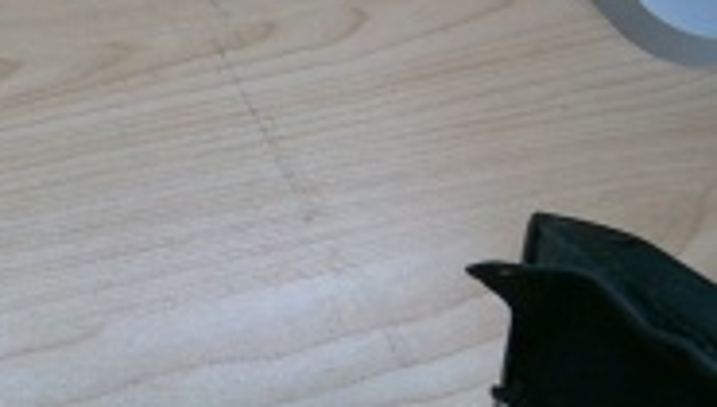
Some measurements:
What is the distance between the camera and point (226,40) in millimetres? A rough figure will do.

270mm

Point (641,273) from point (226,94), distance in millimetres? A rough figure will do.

174mm

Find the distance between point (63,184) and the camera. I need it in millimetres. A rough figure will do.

217mm

